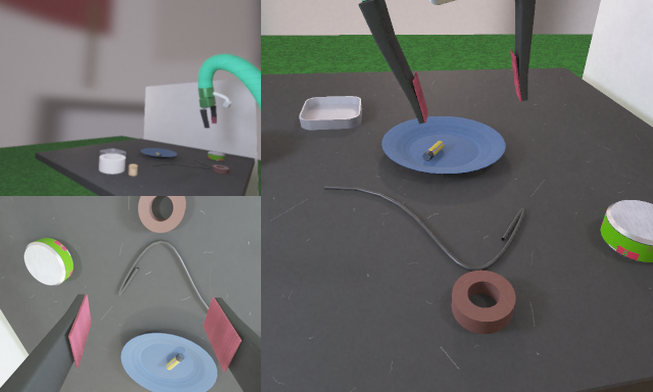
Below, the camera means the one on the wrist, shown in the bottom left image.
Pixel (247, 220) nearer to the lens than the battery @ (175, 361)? yep
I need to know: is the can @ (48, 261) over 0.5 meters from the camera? nope
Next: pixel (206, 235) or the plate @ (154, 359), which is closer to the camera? pixel (206, 235)
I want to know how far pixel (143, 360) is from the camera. approx. 0.431 meters
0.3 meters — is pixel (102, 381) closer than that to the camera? nope
